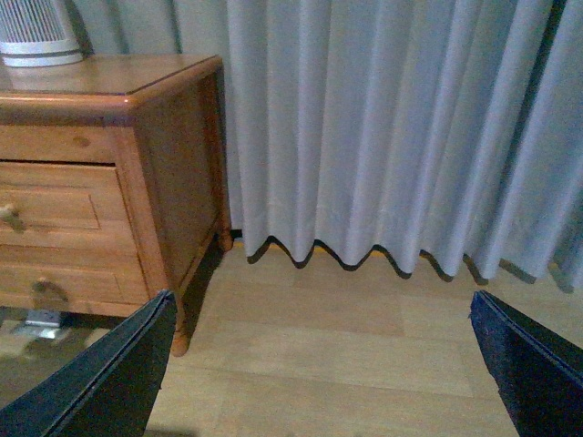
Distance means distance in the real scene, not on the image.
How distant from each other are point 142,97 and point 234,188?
0.47m

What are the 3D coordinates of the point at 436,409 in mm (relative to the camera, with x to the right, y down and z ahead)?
(255, 328, 631)

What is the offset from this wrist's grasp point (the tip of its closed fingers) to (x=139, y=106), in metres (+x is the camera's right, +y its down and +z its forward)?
(-0.198, -0.167, 0.351)

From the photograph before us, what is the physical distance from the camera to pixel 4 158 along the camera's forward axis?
0.50 m

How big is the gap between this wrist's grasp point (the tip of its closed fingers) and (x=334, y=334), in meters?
0.72

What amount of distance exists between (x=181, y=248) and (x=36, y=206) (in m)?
0.23

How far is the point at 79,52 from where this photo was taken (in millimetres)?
698

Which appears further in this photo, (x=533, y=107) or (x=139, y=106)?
(x=533, y=107)

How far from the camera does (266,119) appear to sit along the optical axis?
797mm

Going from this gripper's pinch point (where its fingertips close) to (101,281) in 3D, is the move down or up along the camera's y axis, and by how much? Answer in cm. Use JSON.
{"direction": "down", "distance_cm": 7.6}

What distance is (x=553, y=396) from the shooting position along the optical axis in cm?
7.4

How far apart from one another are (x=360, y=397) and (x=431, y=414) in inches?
4.83

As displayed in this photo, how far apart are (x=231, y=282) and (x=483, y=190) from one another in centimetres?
62.4

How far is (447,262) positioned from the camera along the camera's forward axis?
890 mm

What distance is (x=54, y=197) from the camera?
528 millimetres

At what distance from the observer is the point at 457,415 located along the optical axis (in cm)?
62.1

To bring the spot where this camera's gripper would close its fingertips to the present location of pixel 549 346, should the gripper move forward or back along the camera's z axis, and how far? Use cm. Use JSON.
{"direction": "back", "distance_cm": 2.5}

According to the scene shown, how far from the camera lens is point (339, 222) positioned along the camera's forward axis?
0.91m

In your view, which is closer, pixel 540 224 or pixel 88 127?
pixel 88 127

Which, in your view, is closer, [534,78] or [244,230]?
[534,78]

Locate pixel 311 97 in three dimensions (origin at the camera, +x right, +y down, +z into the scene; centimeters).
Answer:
(4.0, -25.3, 73.5)

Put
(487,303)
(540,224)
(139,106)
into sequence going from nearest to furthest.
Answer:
(487,303)
(139,106)
(540,224)

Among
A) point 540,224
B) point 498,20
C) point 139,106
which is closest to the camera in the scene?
point 139,106

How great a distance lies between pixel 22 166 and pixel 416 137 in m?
0.70

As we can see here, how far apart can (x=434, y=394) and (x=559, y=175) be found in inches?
19.99

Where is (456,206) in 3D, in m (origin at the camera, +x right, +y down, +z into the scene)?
(0.382, -0.038, 0.835)

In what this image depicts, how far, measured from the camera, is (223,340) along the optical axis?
2.501 feet
